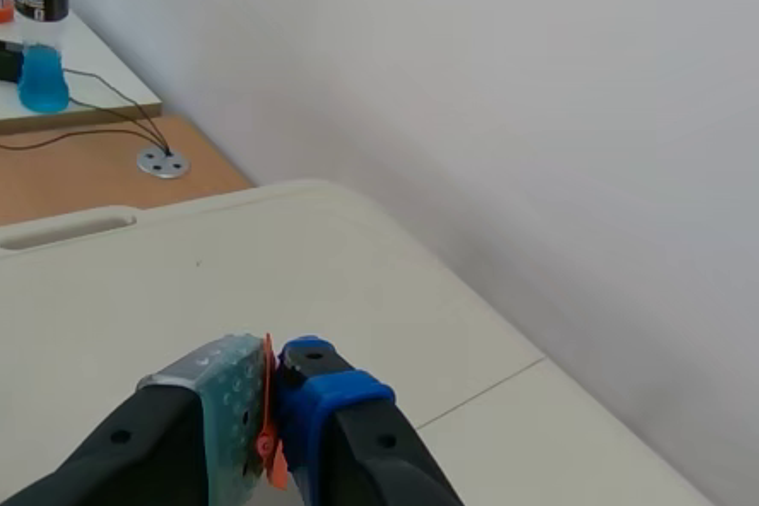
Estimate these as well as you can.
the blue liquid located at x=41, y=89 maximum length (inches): 3.5
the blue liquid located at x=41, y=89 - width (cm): 5.7
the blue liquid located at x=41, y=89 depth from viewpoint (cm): 93.9
